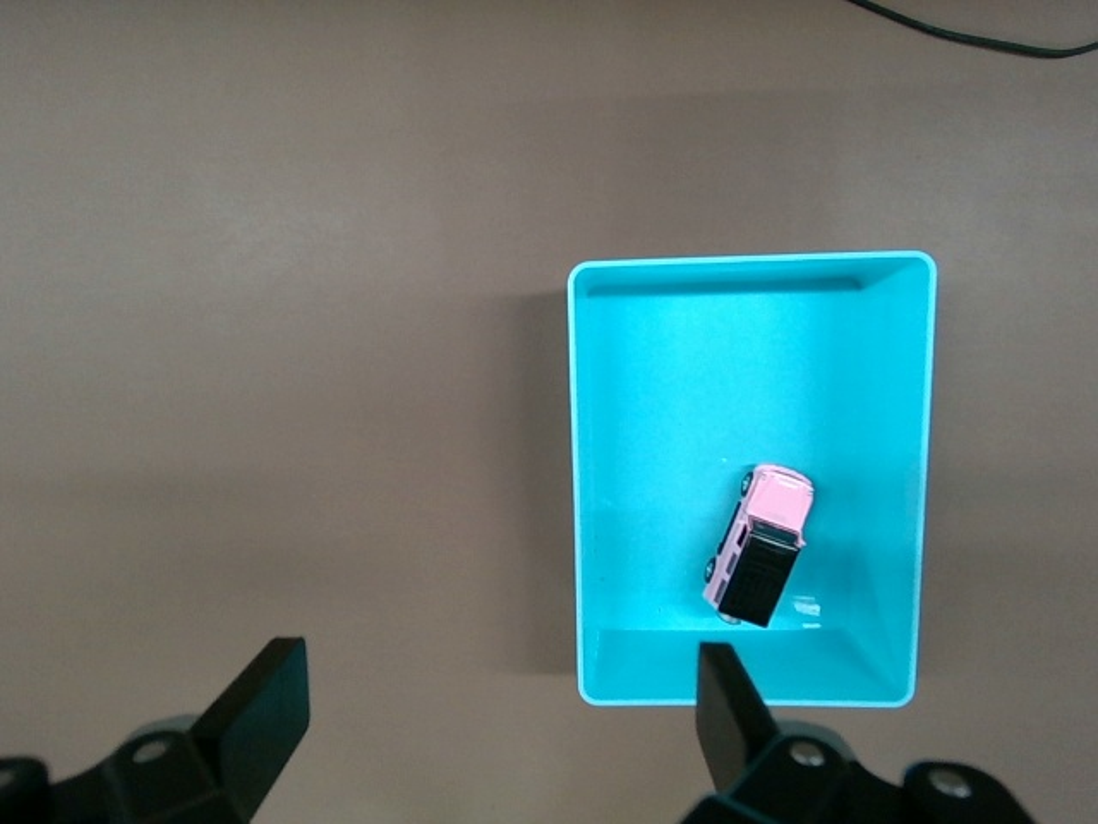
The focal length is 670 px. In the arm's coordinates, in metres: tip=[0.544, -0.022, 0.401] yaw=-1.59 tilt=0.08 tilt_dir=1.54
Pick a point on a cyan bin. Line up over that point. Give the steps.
Cyan bin: at (582, 481)
Spot straight below the gripper: (573, 436)
Gap right in the image ≈ 0.009 m
Gap up in the image ≈ -0.020 m
Image right, in the arm's axes = (cos(yaw), sin(yaw)) = (cos(-1.59), sin(-1.59)) = (-0.019, -1.000)
Image up, in the arm's axes = (-sin(yaw), cos(yaw)) = (1.000, -0.019)
Move = gap right × image right + gap up × image up = 0.009 × (-0.019, -1.000) + (-0.020) × (1.000, -0.019) = (-0.020, -0.009) m
Target = tip + move = (0.544, -0.022) + (-0.020, -0.009) = (0.524, -0.031) m
Distance to move = √((-0.020)² + (-0.009)²) = 0.022 m
Already lined up (within 0.02 m)? 0.022 ≥ 0.02, so no
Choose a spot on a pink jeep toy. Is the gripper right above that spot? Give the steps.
Pink jeep toy: at (762, 539)
Spot straight below the gripper: (573, 436)
Gap right in the image ≈ 0.139 m
Gap up in the image ≈ -0.070 m
Image right, in the arm's axes = (cos(yaw), sin(yaw)) = (cos(-1.59), sin(-1.59)) = (-0.019, -1.000)
Image up, in the arm's axes = (-sin(yaw), cos(yaw)) = (1.000, -0.019)
Move = gap right × image right + gap up × image up = 0.139 × (-0.019, -1.000) + (-0.070) × (1.000, -0.019) = (-0.073, -0.138) m
Target = tip + move = (0.544, -0.022) + (-0.073, -0.138) = (0.471, -0.160) m
Distance to move = √((-0.073)² + (-0.138)²) = 0.156 m
Lined up (within 0.02 m)? 0.156 ≥ 0.02, so no
